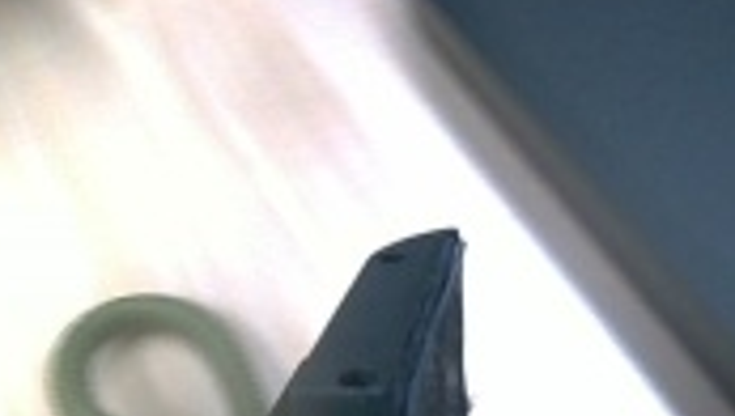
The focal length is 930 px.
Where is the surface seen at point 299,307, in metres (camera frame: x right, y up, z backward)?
(-0.013, -0.021, -0.196)

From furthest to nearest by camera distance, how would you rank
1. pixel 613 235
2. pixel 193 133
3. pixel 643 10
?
1. pixel 193 133
2. pixel 643 10
3. pixel 613 235

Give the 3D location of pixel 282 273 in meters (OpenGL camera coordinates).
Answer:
(-0.017, -0.014, -0.203)

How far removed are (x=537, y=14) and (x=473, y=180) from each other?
2.05 inches

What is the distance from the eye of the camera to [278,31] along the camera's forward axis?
25.6cm

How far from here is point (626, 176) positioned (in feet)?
0.617

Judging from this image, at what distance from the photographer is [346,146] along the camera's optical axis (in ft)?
0.725

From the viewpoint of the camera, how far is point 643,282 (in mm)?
163

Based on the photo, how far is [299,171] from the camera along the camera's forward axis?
0.724 ft

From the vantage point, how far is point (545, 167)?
187 millimetres

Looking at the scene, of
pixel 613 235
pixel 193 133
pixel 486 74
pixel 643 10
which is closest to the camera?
pixel 613 235

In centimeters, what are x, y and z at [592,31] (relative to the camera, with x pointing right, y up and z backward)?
(5.4, 4.2, -21.7)

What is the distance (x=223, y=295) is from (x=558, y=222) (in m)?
0.072

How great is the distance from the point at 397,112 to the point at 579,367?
8.3cm

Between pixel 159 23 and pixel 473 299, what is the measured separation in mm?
136

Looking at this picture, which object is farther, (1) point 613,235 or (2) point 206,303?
(2) point 206,303

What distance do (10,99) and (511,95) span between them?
0.150m

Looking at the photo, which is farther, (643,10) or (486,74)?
(643,10)

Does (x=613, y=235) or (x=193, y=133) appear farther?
(x=193, y=133)

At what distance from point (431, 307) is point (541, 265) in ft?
0.330

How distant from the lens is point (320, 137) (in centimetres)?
22.6

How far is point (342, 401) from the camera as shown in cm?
7.1

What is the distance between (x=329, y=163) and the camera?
0.219m
